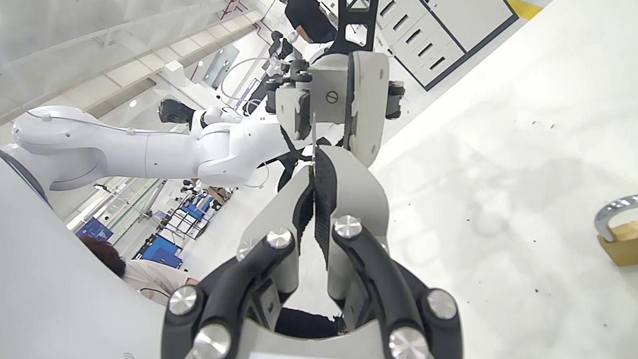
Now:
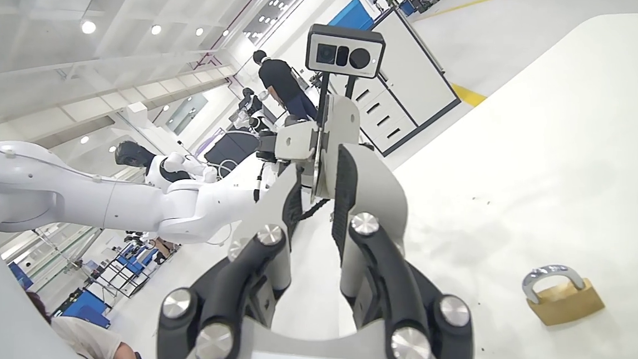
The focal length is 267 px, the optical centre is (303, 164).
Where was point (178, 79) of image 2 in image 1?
[207, 32]
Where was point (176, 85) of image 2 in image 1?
[206, 38]
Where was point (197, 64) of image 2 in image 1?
[223, 12]
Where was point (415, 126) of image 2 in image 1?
[463, 53]
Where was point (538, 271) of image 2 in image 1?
[616, 203]
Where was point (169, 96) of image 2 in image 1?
[202, 50]
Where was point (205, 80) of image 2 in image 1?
[233, 29]
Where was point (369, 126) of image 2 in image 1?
[409, 57]
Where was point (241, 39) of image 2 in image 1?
out of view
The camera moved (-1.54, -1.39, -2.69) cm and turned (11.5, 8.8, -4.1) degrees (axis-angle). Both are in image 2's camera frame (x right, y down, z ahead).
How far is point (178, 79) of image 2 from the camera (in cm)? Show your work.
In image 1: (207, 32)
Lens distortion: small
Without the rotation = (207, 32) rotated by (-11.5, -8.8, 4.1) degrees = (175, 80)
Shift in x = 175 - 178 = -3 px, too small to triangulate
Depth: about 602.7 cm
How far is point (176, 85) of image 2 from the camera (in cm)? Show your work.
In image 1: (206, 38)
Lens distortion: small
Without the rotation = (206, 38) rotated by (-11.5, -8.8, 4.1) degrees = (173, 85)
Shift in x = 173 - 176 = -3 px, too small to triangulate
Depth: about 592.9 cm
